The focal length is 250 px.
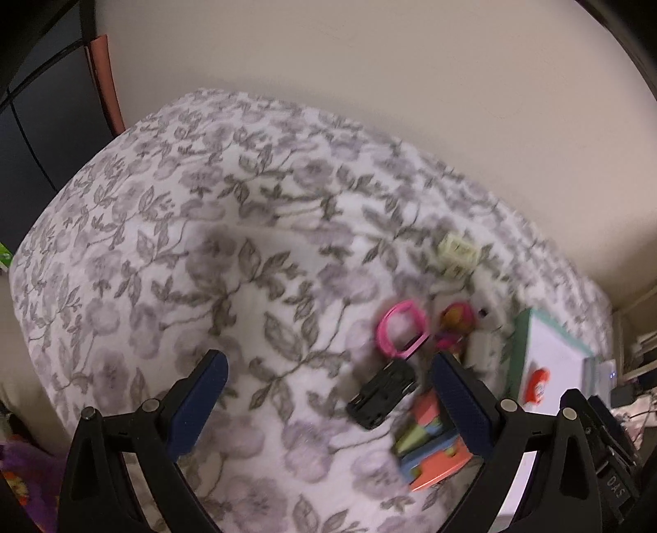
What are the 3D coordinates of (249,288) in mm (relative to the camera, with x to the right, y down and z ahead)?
(-81, 7, 254)

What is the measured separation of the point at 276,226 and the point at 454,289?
9.09 inches

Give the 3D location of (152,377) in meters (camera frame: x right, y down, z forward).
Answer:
(-0.178, 0.097, 0.197)

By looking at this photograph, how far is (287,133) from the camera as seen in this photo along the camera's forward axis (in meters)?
0.385

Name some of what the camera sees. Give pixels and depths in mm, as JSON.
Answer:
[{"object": "floral cloth", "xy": [205, 288], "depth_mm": 247}]

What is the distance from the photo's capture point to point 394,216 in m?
0.320

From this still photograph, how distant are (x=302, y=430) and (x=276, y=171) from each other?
330 millimetres

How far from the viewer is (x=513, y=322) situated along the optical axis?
274mm

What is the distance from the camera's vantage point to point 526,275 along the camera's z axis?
0.311 meters

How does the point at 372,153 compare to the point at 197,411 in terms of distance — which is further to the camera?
the point at 372,153

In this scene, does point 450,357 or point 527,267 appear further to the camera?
point 527,267

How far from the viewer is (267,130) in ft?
1.267

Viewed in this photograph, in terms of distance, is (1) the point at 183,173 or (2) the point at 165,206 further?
(1) the point at 183,173

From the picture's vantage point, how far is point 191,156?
0.340 meters

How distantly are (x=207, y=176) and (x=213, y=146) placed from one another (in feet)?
0.276

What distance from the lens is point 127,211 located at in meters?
0.280

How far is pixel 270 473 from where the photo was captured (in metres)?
0.177
